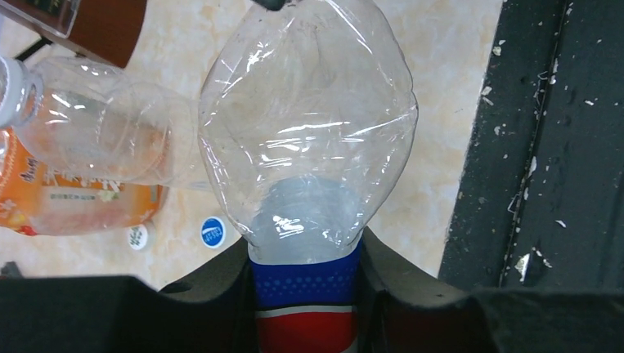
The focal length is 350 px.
What's the length of the vector from the spot at column 593, row 283 to the spot at column 294, row 349? (Unit: m)
=> I'd say 0.211 meters.
What depth would a depth sensor at the camera report for the spot at column 361, row 270? (Unit: m)
=> That's 0.095 meters.
Is the spot at column 512, row 337 less than 0.02 meters away from where the picture was taken?
=> No.
If I'm looking through this camera, how far away is the spot at column 593, row 283? (Unit: m)
=> About 0.209 meters.
